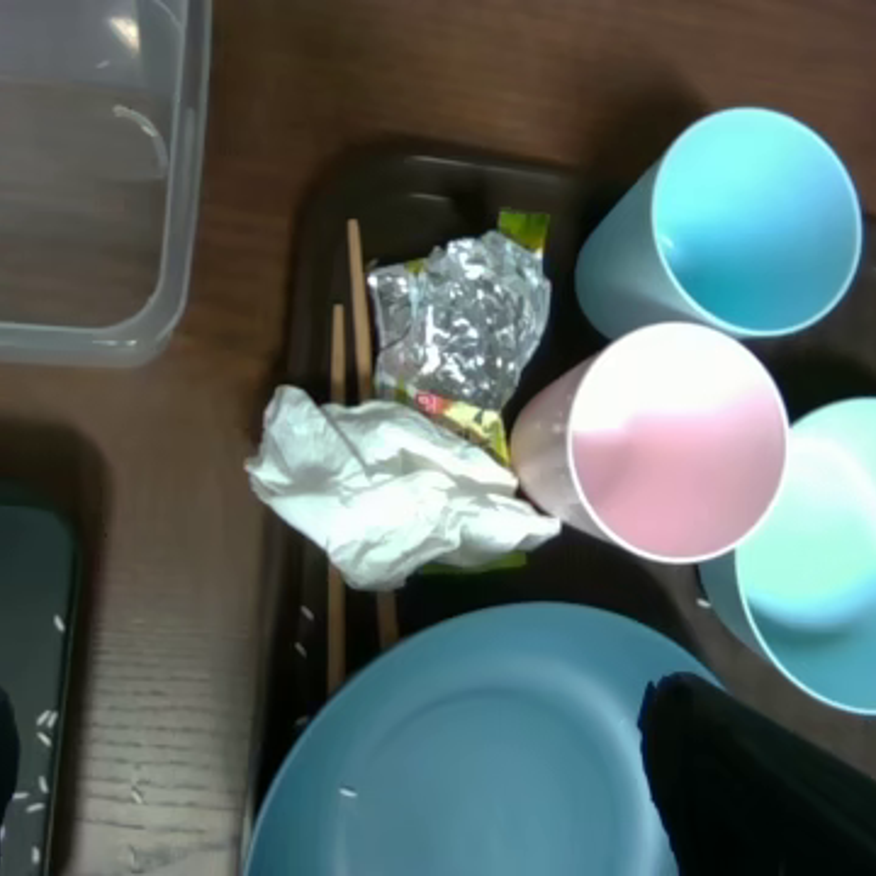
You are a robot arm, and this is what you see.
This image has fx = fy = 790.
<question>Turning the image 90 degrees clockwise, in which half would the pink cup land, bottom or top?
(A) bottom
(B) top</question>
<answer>(A) bottom</answer>
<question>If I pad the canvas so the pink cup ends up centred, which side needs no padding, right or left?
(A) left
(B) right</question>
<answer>(A) left</answer>
